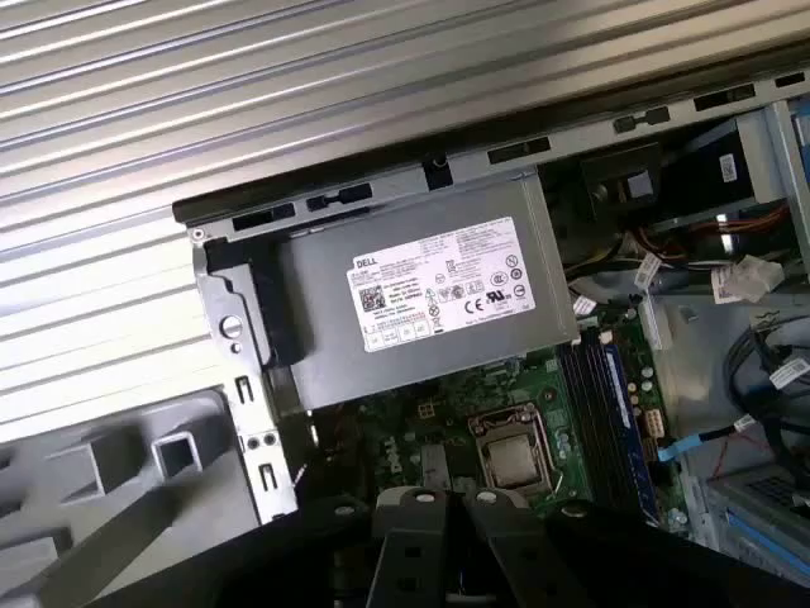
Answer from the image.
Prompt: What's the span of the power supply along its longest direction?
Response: Around 12.1 centimeters

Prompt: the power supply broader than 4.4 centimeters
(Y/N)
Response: Y

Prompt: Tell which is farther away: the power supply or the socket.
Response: The socket

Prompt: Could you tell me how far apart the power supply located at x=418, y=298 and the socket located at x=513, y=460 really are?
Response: Around 19.5 centimeters

